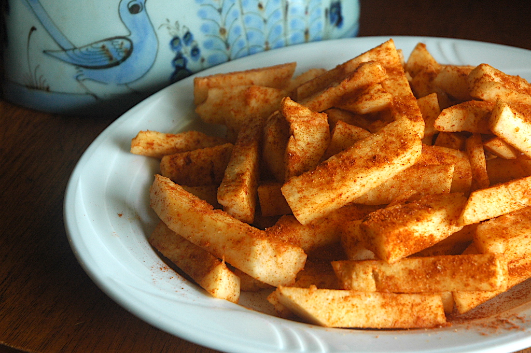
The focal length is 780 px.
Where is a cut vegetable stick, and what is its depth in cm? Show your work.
Pixel: (363, 308)
Edges: (279, 300), (444, 314)
Size in pixels = √((444 − 279)² + (314 − 300)²) = 166 px
Real size ≈ 6.8 cm
Distance = focal length × real size ÷ size in pixels = 780 × 6.8 ÷ 166 = 32.0 cm
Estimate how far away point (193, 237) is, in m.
0.349
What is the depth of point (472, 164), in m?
0.367
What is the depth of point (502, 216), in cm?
34.1
